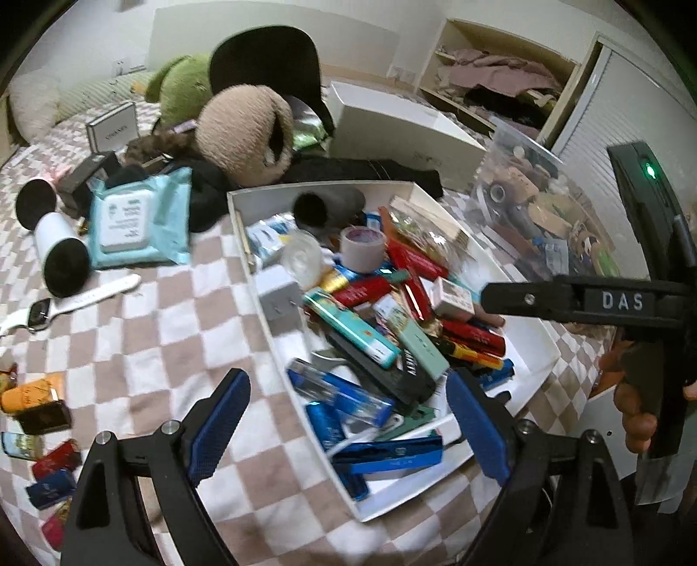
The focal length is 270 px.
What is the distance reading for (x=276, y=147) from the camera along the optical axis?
0.356 m

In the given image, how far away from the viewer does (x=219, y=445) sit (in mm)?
75

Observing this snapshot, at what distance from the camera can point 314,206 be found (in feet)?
0.893

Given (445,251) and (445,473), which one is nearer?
(445,473)

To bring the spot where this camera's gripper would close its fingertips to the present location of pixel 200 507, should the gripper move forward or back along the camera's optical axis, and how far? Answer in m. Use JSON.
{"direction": "back", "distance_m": 0.088}

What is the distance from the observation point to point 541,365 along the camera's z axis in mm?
245

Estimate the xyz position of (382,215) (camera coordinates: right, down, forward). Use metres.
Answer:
(0.048, -0.110, 0.340)

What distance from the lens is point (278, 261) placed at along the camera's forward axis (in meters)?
0.260

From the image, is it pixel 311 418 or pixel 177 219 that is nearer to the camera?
pixel 311 418

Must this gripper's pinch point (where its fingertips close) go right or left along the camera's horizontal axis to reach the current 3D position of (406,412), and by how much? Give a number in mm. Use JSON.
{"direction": "right", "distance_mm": 44}

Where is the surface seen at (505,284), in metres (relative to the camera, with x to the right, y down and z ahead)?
(0.090, -0.008, 0.132)

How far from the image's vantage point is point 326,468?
0.418 feet

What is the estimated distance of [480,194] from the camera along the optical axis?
1.370ft

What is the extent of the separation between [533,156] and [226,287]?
0.453m

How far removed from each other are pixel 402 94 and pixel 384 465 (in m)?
1.498

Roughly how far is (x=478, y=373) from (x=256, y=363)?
204 mm

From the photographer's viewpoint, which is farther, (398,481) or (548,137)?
(548,137)

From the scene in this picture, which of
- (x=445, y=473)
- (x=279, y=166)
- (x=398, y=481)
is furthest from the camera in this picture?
(x=279, y=166)

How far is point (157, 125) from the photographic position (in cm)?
33.2

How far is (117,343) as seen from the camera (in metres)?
0.170

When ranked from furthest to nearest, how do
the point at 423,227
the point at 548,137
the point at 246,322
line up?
the point at 548,137, the point at 423,227, the point at 246,322

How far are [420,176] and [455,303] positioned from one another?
11.72 inches

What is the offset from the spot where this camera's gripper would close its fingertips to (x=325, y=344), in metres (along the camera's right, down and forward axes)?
(-0.016, 0.001, 0.073)

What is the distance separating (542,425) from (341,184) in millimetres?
374

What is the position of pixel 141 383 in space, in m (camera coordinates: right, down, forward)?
(-0.165, 0.069, 0.161)

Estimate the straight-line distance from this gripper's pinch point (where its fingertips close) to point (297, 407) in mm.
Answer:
44

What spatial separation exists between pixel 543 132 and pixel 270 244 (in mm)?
1144
